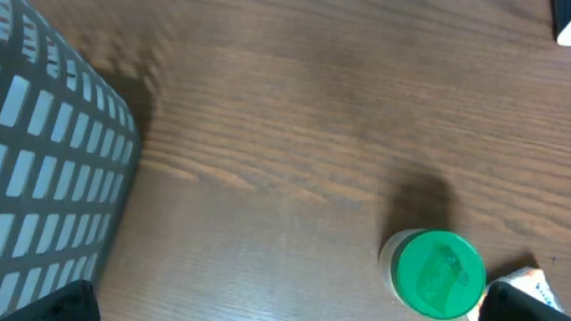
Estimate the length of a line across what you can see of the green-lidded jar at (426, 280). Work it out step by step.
Physical size ≈ 6.2 cm
Edge pixels: (411, 306), (454, 234)
Size in pixels = √((454 - 411)² + (306 - 234)²) = 84 px
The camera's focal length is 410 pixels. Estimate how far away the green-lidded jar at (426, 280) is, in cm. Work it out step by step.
Depth = focal length · physical size / size in pixels = 410 · 6.2 / 84 = 30.3 cm
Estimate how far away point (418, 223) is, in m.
0.388
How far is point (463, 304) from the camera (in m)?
0.296
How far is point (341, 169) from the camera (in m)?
0.401
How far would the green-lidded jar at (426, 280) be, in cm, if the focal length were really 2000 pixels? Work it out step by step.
Depth = focal length · physical size / size in pixels = 2000 · 6.2 / 84 = 147.6 cm
